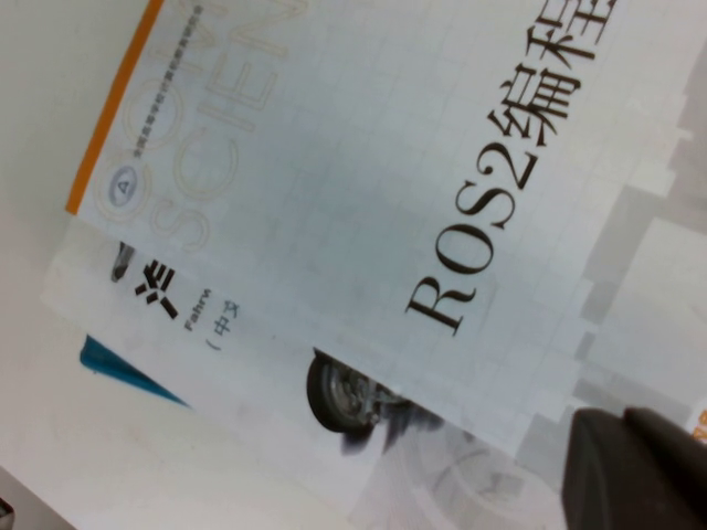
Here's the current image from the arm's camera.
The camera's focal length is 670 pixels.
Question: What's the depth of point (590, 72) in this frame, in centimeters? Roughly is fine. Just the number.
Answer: 18

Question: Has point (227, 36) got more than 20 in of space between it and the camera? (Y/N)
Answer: N.

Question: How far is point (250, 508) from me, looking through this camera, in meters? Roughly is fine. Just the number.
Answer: 0.30

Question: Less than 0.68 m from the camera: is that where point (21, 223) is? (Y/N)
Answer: Y.

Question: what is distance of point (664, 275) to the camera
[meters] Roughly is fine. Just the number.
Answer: 0.17

